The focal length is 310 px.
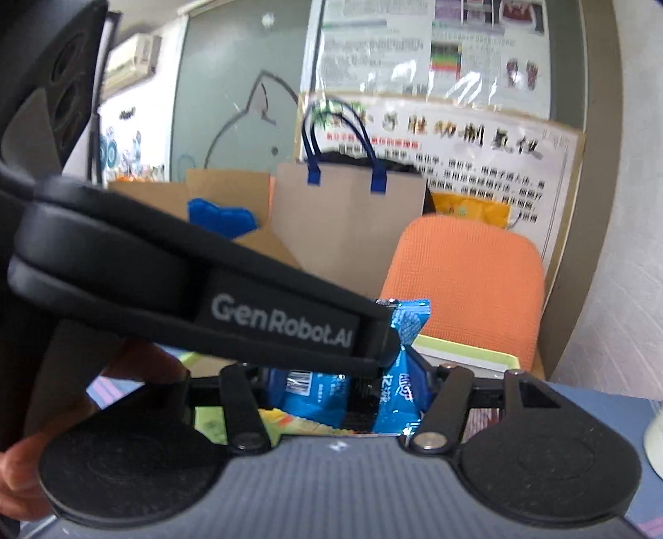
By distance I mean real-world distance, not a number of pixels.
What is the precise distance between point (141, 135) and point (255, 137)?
97.2 cm

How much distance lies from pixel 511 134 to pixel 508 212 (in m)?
0.246

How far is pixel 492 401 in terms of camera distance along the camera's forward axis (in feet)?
0.268

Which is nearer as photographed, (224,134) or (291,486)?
(291,486)

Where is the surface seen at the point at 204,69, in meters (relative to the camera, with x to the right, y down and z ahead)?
(-0.675, -1.005, 1.144)

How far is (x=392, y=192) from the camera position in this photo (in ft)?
2.483

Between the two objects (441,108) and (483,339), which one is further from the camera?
(441,108)

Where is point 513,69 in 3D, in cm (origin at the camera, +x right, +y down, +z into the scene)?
(51.8, -62.4, 67.3)

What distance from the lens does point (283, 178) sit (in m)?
0.832

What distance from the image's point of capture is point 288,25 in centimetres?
92.3

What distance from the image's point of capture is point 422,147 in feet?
2.938

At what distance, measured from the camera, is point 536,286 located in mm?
572

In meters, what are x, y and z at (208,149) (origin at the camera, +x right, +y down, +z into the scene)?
(-0.637, -0.594, 1.273)

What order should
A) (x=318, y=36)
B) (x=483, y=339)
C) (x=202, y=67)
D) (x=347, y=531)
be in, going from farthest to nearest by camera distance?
(x=202, y=67) > (x=318, y=36) > (x=483, y=339) > (x=347, y=531)

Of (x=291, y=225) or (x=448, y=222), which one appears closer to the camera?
(x=448, y=222)

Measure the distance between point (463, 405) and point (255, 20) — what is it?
1.520 meters

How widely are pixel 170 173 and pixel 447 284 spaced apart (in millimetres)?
1513

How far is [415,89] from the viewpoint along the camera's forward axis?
0.831 m

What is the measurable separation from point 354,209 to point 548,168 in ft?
2.003

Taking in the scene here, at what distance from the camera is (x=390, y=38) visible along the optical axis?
0.791 m

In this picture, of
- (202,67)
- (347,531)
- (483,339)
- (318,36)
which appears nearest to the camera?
(347,531)

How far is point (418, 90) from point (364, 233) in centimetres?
51.0

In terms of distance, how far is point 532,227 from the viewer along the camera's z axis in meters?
0.831
